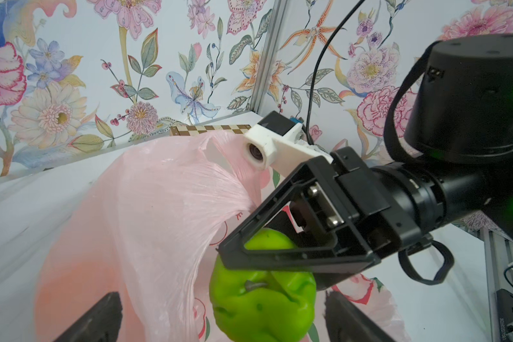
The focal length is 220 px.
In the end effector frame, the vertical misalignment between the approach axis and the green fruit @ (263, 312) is 0.9 in down.
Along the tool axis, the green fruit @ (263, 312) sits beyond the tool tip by 0.5 in.
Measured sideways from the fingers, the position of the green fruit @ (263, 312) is 0.8 in right.
